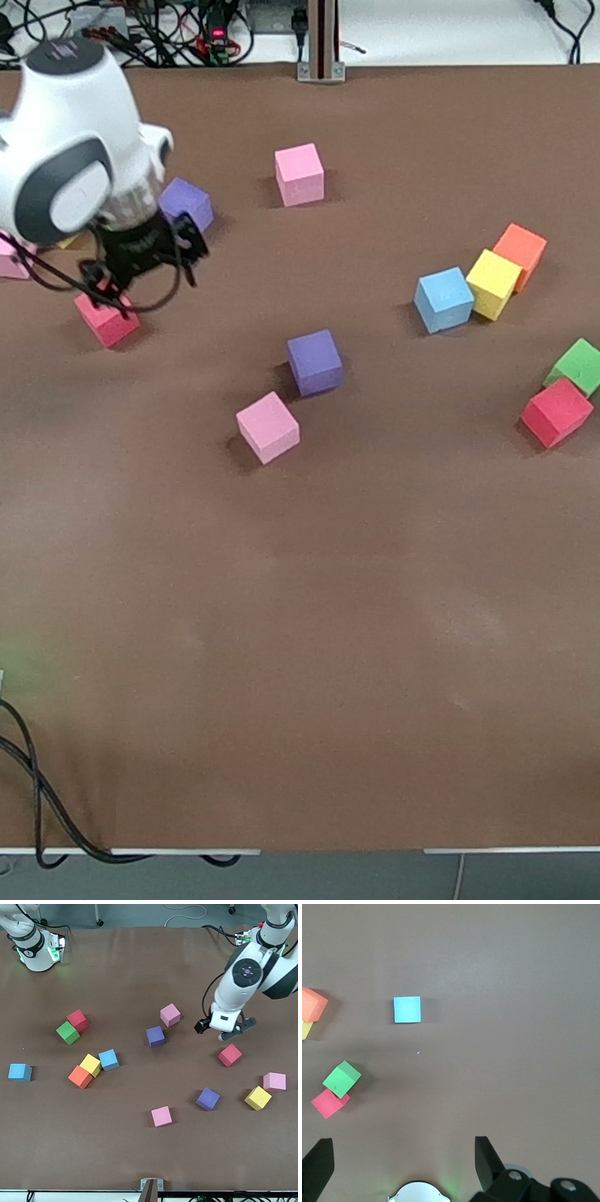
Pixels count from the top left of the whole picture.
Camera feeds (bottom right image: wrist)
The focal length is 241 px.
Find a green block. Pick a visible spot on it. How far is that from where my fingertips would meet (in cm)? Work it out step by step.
Where the fingertips would meet: at (404, 1141), depth ≈ 16.4 cm
Green block: at (342, 1079), depth ≈ 58.9 cm
Ahead = object depth - fingertip depth = 58.9 - 16.4 = 42.5 cm
Right of the fingertips ≈ -18.1 cm
Down from the fingertips ≈ 0.3 cm
Distance = √(ahead² + right² + down²) = √(42.5² + (-18.1)² + 0.3²) = 46.2 cm
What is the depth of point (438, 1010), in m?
0.611
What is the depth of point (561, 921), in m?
0.563
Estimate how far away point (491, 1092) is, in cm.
65.4
